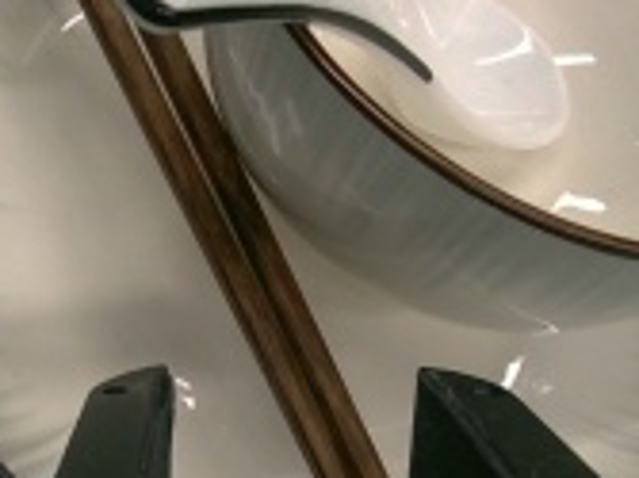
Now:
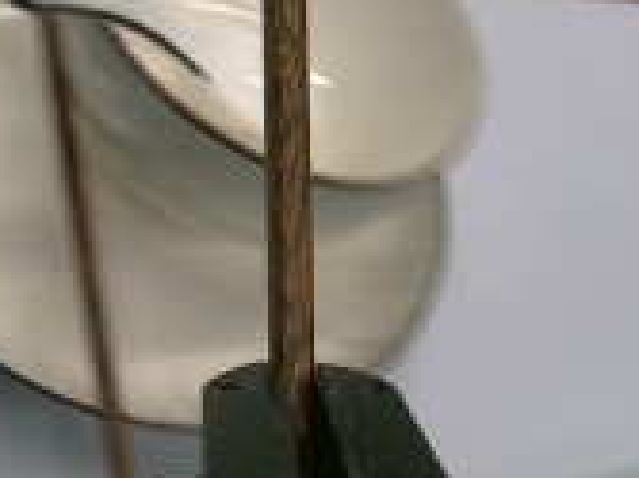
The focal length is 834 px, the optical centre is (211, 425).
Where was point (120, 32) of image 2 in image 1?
[304, 42]
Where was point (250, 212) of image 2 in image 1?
[514, 303]
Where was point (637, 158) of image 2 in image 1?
out of view
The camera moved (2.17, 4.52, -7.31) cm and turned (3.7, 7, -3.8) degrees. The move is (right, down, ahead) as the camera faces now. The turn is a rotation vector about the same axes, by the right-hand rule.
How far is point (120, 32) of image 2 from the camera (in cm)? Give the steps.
Same point in image 1: (304, 42)
Lens distortion: small
Without the rotation = (304, 42) rotated by (-3.7, -7, 3.8) degrees = (223, 111)
Disparity in x = 223 - 120 = 103 px
Pixels from centre = 223 - 211 = 12 px
Depth = (focal length * move right - pixels from centre * move ahead) / disparity = (834 * 2.17 - 12 * (-7.31)) / 103 = (1809.78 - (-87.72)) / 103 = 1897.5 / 103 = 18.4 cm
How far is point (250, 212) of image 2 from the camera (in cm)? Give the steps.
Same point in image 1: (514, 303)
Lens distortion: small
Without the rotation = (514, 303) rotated by (-3.7, -7, 3.8) degrees = (407, 377)
Disparity in y = 377 - 212 = 165 px
Pixels from centre = 377 - 425 = -48 px
Depth = (focal length * move down - pixels from centre * move ahead) / disparity = (834 * 4.52 - (-48) * (-7.31)) / 165 = (3769.68 - 350.88) / 165 = 3418.8 / 165 = 20.7 cm
